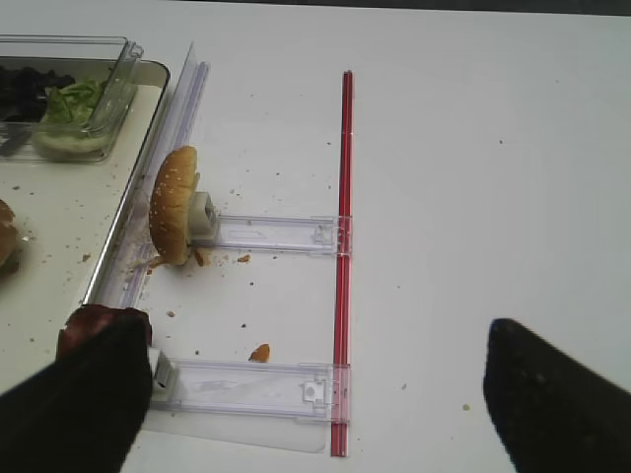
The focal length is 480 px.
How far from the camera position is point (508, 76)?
21.51 inches

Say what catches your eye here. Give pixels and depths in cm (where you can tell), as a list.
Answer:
- meat patty [94, 330]
- unpatched bun [173, 206]: 33.7 cm

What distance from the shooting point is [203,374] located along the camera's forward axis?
33.9 cm

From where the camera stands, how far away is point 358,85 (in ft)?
1.76

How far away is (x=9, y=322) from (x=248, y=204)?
203 mm

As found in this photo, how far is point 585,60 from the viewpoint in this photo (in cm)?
56.4

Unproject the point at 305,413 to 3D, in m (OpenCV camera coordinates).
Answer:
(-0.009, 0.129, 0.324)

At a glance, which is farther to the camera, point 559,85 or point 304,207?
point 559,85

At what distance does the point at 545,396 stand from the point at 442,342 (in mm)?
274

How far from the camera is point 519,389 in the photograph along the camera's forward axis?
0.10 metres

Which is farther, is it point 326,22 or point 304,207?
point 326,22

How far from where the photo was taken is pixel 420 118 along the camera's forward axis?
50.3 centimetres

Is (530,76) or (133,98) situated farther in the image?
(530,76)

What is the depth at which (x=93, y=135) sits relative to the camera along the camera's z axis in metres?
0.44

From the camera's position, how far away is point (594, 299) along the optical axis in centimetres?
37.8

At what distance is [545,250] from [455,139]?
0.468 feet

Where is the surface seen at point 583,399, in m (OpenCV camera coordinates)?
(0.044, 0.030, 0.081)

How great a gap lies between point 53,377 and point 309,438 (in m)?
0.26
